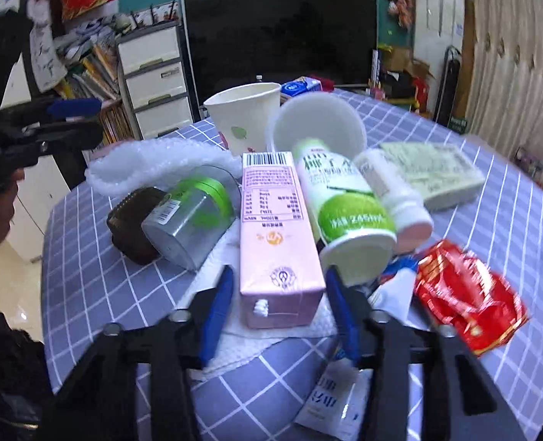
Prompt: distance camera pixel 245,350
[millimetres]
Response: 121

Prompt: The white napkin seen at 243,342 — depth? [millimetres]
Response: 124

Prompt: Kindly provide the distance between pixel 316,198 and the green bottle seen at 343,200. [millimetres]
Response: 16

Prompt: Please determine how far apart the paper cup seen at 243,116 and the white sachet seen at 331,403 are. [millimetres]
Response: 216

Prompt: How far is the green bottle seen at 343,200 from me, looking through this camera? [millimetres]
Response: 129

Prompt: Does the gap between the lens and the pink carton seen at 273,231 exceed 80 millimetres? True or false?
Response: True.

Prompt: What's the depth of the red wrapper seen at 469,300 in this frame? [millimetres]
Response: 108

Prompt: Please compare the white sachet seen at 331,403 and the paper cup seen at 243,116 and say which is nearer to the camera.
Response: white sachet

